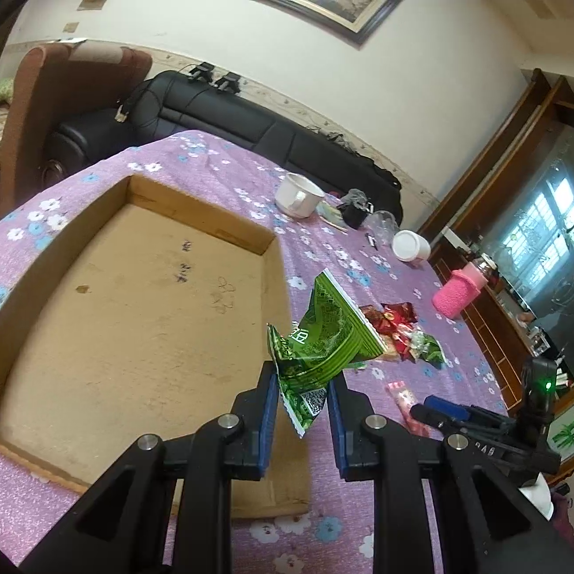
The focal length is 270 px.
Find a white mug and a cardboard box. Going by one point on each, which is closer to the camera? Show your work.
White mug: pixel (299, 196), depth ≈ 45.2 cm
Cardboard box: pixel (132, 330), depth ≈ 17.5 cm
Comparison: 17.5 < 45.2
Closer: cardboard box
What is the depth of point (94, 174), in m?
0.255
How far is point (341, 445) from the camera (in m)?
0.075
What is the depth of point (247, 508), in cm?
12.8
